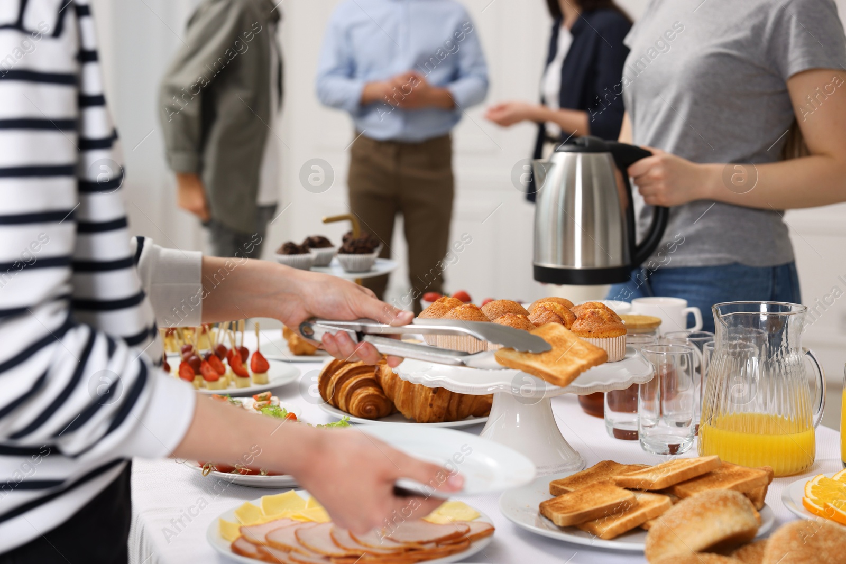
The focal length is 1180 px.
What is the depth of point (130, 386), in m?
0.979
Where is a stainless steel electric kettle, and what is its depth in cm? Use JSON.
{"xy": [590, 214], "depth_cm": 186.1}
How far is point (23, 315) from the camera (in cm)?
95.8
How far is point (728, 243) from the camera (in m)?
1.949
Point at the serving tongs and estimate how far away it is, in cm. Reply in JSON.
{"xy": [430, 328], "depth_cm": 120.9}
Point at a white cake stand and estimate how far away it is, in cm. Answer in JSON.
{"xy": [529, 403], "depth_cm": 145.3}
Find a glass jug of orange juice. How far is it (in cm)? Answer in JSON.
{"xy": [761, 388], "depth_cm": 141.2}
